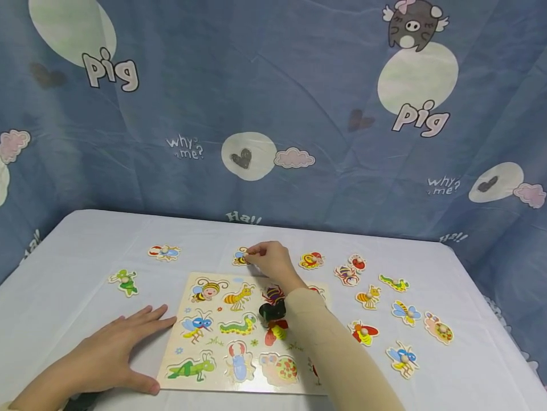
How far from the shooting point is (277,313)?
0.523 metres

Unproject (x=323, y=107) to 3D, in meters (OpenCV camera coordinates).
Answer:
(0.100, -0.218, 0.549)

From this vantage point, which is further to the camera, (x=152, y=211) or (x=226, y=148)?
(x=152, y=211)

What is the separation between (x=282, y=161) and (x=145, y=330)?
1.458 ft

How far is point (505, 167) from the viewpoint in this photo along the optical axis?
0.636m

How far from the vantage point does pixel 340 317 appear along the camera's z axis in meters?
0.549

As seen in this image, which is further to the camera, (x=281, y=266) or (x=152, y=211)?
(x=152, y=211)

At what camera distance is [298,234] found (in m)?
0.739

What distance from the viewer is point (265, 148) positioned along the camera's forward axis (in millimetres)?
599

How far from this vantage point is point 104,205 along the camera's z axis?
0.732m

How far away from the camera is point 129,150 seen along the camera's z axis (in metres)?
0.636

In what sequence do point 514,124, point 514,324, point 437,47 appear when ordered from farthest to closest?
point 514,324 > point 514,124 > point 437,47

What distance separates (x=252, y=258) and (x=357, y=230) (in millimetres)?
319

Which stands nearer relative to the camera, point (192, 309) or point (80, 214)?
point (192, 309)

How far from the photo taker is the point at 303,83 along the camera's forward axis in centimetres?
52.2

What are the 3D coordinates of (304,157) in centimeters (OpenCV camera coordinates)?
(7.1, -12.3, 62.9)

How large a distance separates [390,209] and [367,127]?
25.3 cm

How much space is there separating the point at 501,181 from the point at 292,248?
0.546m

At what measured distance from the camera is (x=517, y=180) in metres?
0.656

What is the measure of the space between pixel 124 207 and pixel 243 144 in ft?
1.300

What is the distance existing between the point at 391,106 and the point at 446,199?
1.005ft

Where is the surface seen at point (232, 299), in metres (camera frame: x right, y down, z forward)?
(-0.081, 0.207, 0.547)

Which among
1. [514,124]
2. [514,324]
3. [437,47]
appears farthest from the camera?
[514,324]
